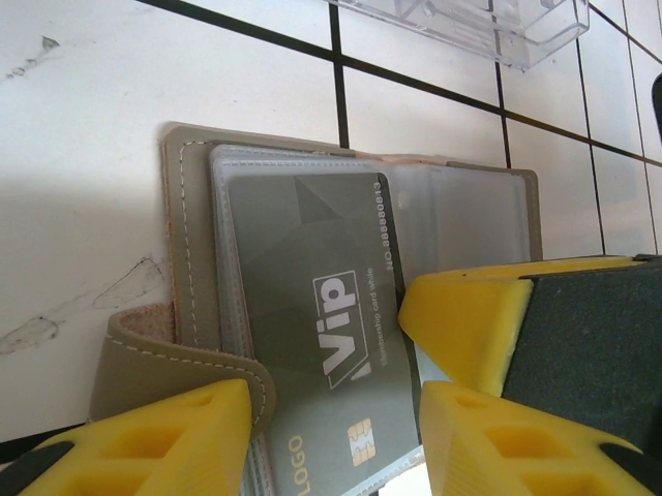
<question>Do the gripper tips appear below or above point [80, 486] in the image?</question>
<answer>above</answer>
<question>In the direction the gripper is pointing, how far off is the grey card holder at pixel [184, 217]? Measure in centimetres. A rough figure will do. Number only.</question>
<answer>2</answer>
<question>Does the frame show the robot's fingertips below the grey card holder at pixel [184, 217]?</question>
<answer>yes</answer>
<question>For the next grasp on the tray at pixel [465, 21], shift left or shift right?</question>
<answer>right</answer>
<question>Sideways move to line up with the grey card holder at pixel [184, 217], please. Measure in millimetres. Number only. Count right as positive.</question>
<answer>-36</answer>
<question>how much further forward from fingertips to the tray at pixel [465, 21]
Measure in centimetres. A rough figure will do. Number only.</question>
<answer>14</answer>
